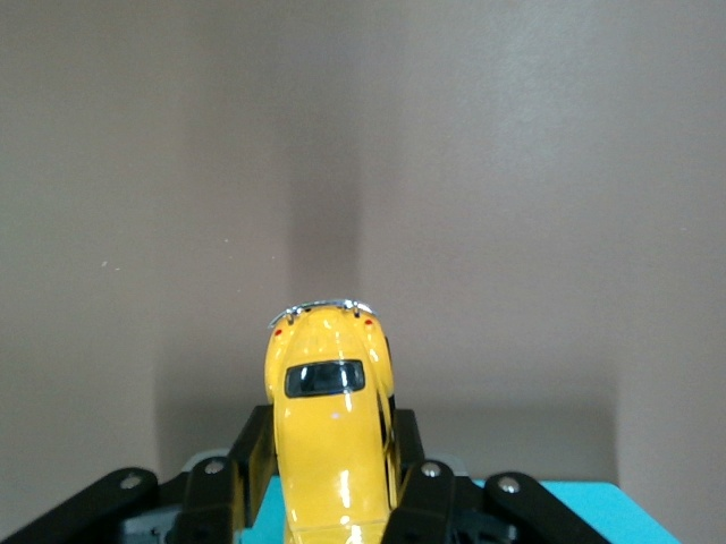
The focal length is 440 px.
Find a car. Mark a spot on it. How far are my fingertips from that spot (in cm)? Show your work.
Where the fingertips would meet: at (336, 433), depth: about 16.4 cm
Car: at (329, 371), depth: about 13.9 cm
Ahead = object depth - fingertip depth = 13.9 - 16.4 = -2.5 cm
Right of the fingertips: about -0.1 cm
Down from the fingertips: about -2.9 cm
Total distance = sqrt(ahead^2 + right^2 + down^2) = sqrt((-2.5)^2 + (-0.1)^2 + (-2.9)^2) = 3.8 cm
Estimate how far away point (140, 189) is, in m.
0.32
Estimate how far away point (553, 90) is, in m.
0.29
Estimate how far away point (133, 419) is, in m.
0.33
